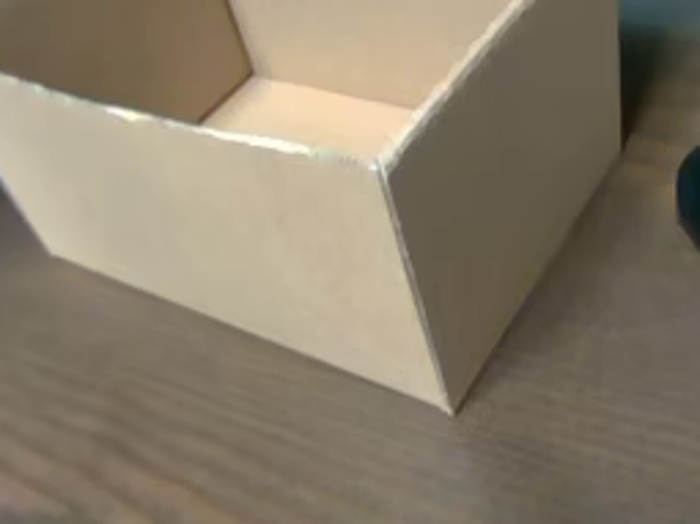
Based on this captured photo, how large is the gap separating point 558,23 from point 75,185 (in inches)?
6.52

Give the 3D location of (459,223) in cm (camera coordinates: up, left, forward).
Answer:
(1.1, -3.1, 24.5)

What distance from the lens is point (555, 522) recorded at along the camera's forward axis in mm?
238

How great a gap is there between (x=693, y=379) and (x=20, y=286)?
0.845 feet

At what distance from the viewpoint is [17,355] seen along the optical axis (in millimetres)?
340

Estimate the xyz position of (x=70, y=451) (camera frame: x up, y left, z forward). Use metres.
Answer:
(-0.062, 0.091, 0.301)

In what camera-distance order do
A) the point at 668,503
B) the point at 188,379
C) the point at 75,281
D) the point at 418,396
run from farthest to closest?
the point at 75,281, the point at 188,379, the point at 418,396, the point at 668,503

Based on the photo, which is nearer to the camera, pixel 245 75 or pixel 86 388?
pixel 86 388

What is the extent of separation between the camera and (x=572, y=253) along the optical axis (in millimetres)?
306

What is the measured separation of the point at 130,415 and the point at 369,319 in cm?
9.9

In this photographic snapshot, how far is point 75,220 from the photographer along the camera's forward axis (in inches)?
13.08

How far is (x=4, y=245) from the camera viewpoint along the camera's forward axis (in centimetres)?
38.9

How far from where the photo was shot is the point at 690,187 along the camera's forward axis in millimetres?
293

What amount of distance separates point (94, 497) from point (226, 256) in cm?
8.6

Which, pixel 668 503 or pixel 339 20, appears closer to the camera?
pixel 668 503

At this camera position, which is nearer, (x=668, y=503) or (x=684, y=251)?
(x=668, y=503)

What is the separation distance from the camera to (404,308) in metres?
0.241

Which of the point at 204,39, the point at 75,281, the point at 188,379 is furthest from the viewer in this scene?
the point at 204,39

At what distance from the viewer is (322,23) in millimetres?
382

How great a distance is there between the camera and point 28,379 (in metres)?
0.329

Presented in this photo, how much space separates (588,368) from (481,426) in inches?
1.51

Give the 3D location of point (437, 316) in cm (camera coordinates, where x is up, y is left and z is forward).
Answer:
(-1.5, -2.5, 24.8)

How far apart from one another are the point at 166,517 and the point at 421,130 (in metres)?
0.143
